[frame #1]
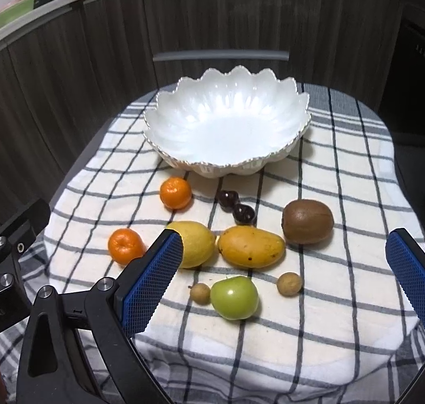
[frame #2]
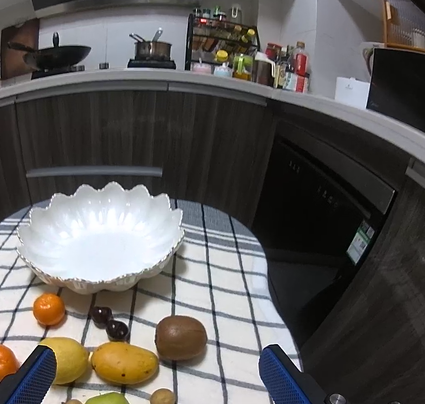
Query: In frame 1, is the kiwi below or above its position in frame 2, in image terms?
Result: Above.
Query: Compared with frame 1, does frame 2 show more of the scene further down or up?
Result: Up.
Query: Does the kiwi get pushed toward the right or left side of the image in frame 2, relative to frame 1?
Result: Left.
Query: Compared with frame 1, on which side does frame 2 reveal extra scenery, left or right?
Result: Right.
